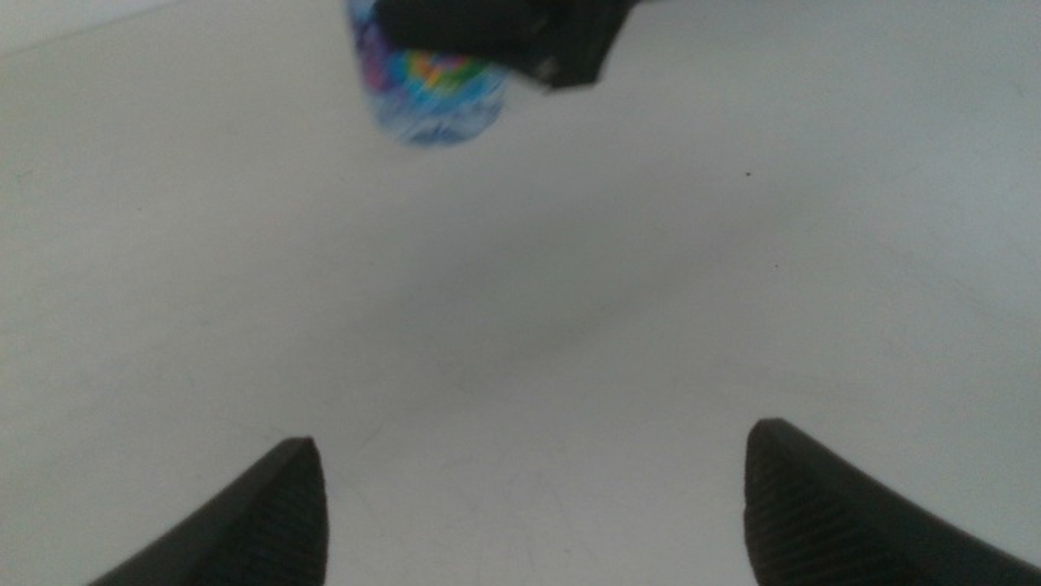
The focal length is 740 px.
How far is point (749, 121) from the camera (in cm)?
47.9
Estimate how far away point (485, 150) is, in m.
0.463
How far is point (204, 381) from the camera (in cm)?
35.4
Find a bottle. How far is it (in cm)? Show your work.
Position in the image: (435, 91)
Endpoints: (356, 53), (490, 124)
Apparent span = sqrt((490 - 356)^2 + (124 - 53)^2) = 152 px
True span ≈ 6.4 cm
Distance = focal length * true span / apparent span = 740 * 6.4 / 152 = 31.2 cm
